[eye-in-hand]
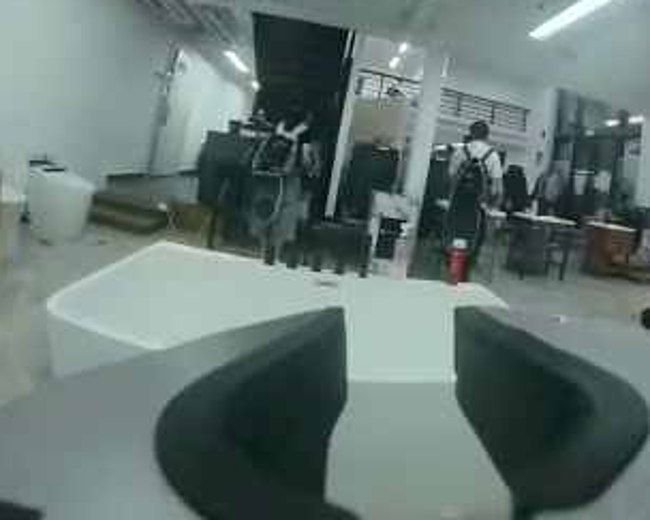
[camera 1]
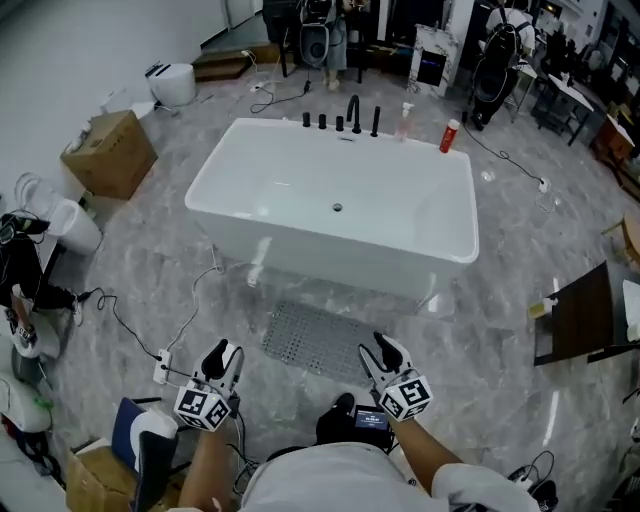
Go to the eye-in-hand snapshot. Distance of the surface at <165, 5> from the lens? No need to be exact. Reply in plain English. I'd say 10 feet.
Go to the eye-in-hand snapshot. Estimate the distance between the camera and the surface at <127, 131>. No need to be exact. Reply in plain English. The camera is 13 feet from the surface at <127, 131>.
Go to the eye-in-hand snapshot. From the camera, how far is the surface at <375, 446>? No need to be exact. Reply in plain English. The camera is 3 feet from the surface at <375, 446>.
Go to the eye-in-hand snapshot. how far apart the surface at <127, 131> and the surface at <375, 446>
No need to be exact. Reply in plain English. Around 15 feet, point to point.
